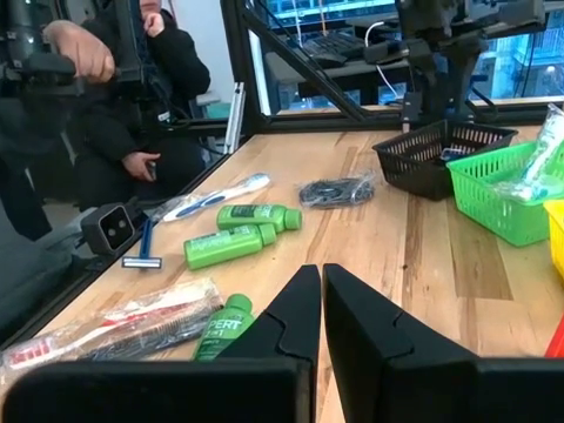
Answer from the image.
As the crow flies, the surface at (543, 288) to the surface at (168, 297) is 330 mm.
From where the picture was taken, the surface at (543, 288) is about 314 mm away.
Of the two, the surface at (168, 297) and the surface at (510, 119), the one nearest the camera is the surface at (168, 297).
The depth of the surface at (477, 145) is 536 mm.
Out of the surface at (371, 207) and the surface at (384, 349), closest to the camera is the surface at (384, 349).
